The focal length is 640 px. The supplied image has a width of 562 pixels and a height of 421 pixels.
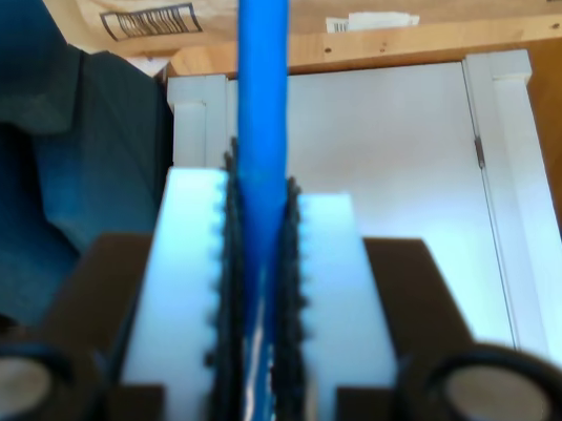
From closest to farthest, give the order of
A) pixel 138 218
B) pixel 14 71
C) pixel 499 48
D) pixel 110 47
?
1. pixel 110 47
2. pixel 14 71
3. pixel 138 218
4. pixel 499 48

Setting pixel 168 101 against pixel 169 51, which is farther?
pixel 168 101

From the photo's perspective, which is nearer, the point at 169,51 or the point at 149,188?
the point at 169,51

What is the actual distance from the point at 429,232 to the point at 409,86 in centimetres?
49.8

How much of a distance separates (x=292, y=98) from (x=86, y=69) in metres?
0.882

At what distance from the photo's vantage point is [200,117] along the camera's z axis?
2.064 metres

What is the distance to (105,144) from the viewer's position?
1.375 metres

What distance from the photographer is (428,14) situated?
0.539 m

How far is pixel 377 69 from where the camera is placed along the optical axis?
2.066 metres

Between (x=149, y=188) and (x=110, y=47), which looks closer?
(x=110, y=47)

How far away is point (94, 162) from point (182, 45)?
30.66 inches

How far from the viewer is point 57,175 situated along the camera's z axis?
3.862 feet

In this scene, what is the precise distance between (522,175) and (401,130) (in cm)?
37.5

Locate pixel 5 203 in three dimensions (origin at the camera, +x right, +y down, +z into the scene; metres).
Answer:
(-0.465, -0.012, 1.086)

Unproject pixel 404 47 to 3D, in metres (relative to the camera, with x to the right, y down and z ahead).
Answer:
(0.140, -0.184, 0.726)

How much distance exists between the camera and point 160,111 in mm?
1963

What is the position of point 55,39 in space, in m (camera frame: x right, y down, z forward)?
(-0.395, -0.300, 1.126)

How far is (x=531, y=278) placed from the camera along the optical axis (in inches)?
69.28

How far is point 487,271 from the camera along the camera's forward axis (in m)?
1.778

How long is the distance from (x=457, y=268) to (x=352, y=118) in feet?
1.862

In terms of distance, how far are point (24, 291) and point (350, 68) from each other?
1.295m

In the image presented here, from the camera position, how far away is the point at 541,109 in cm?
231.8

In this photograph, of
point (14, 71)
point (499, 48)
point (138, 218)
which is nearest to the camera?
point (14, 71)
